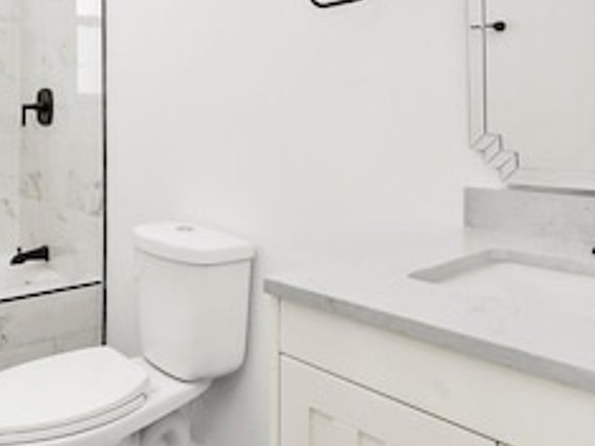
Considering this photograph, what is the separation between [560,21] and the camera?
1.21 m

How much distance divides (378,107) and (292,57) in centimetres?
31

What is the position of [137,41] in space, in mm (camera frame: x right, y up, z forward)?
(-560, 635, 2147)

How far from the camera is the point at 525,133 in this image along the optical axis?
4.15ft

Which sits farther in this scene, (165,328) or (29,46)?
(29,46)

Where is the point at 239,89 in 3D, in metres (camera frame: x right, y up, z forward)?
(-0.17, 0.38, 1.79)

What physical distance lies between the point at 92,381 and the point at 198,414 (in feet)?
1.69

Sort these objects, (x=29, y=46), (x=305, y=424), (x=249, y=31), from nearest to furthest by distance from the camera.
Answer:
(x=305, y=424), (x=249, y=31), (x=29, y=46)

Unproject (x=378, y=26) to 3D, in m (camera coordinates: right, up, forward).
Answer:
(0.18, 0.45, 1.44)

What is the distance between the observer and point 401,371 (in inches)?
33.6

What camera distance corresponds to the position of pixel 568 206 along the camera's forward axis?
122 centimetres

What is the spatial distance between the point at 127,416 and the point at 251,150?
74cm

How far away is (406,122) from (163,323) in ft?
2.88

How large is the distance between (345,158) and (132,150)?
98 cm

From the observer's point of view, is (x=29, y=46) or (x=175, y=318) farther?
(x=29, y=46)

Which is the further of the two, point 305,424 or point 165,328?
point 165,328

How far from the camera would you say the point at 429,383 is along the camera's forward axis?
825 mm

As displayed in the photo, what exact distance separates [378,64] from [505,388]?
88 centimetres

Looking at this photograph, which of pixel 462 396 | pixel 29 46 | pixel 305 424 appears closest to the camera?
pixel 462 396

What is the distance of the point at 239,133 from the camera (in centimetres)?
181

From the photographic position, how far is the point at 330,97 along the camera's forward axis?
1.56 metres

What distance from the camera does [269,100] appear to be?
1709 millimetres

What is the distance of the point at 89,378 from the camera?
66.0 inches
